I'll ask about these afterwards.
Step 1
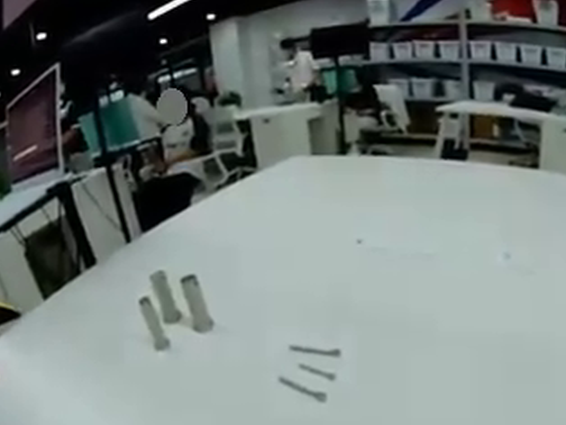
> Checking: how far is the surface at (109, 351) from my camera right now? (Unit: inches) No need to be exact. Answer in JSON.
{"value_in": 16}
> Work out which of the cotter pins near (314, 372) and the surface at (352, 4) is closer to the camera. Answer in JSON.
{"value": "cotter pins near (314, 372)"}
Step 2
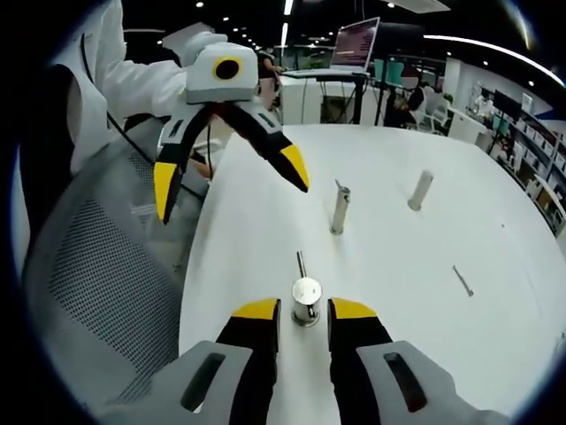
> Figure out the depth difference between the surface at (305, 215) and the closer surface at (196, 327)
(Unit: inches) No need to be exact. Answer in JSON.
{"value_in": 4}
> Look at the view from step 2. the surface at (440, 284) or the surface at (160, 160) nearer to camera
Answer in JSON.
{"value": "surface at (160, 160)"}
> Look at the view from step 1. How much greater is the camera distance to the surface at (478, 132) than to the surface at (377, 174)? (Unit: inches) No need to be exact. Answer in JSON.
{"value_in": 139}
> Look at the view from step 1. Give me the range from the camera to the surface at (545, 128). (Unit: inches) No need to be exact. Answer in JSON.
{"value_in": 88}
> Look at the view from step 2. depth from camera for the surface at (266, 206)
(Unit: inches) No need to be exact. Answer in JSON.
{"value_in": 10}
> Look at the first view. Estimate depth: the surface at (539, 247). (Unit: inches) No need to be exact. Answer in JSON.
{"value_in": 19}
